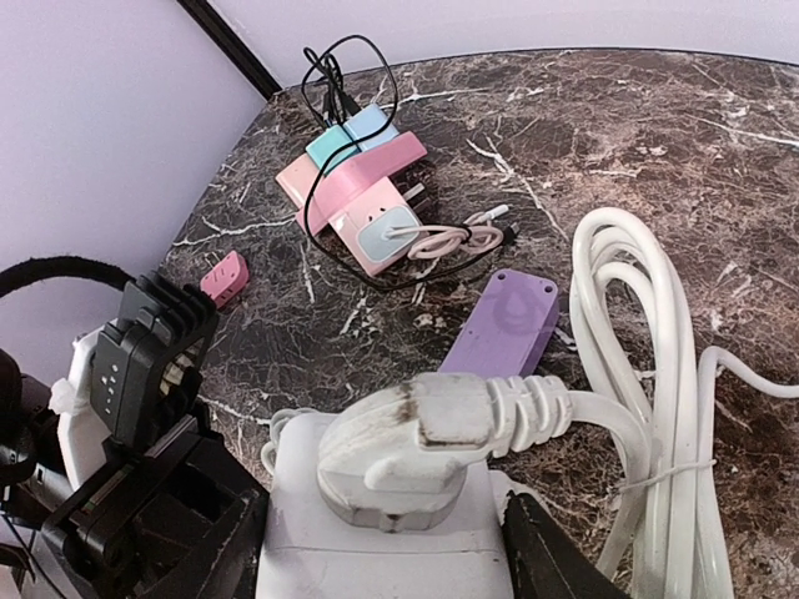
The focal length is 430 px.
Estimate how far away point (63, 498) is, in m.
0.132
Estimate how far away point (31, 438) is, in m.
0.142
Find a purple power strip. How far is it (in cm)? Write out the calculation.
Position in the image: (506, 333)
Edges: (472, 313), (542, 353)
Size in the image = √((542 - 472)² + (353 - 313)²) = 81 px
True size ≈ 5.4 cm
Depth = focal length · true size / size in the image = 430 · 5.4 / 81 = 28.7 cm
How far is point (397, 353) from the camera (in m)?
0.341
